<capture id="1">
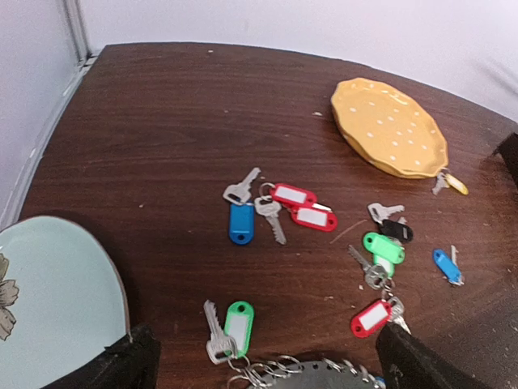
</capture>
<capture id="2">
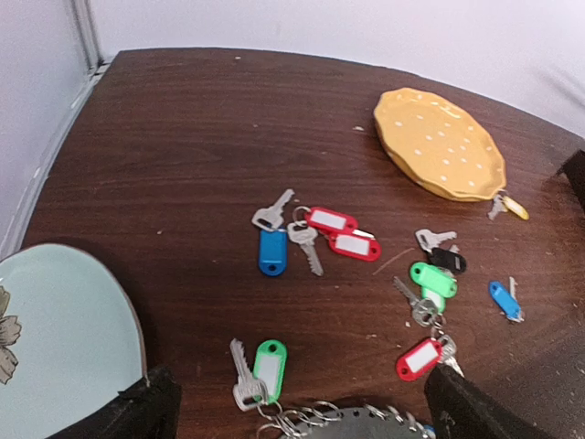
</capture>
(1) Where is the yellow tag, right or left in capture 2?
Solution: Right.
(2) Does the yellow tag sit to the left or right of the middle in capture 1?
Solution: Right.
